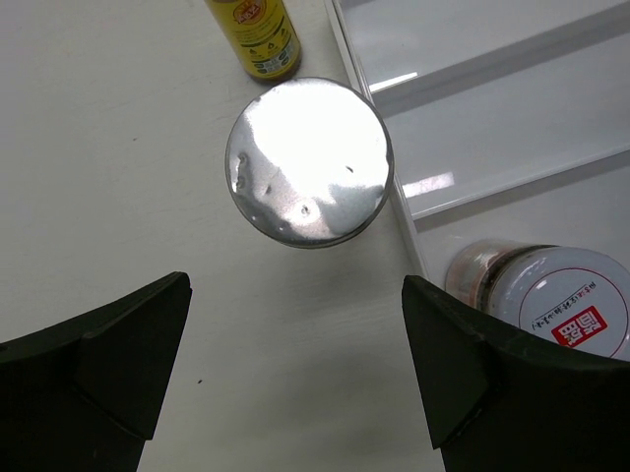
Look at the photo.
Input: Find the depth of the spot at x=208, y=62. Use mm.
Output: 284
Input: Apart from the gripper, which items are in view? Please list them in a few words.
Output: Bottle, round silver object, white tray, lidded jar, table
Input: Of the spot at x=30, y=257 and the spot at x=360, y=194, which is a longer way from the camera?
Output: spot at x=30, y=257
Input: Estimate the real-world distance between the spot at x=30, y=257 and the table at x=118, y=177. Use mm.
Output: 99
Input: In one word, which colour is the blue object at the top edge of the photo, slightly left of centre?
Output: Yellow
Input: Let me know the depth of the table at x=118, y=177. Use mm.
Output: 294
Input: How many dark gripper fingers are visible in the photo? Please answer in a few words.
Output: Two gripper fingers
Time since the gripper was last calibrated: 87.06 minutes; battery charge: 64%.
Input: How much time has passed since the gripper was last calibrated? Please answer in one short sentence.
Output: The gripper was last calibrated 87.06 minutes ago.
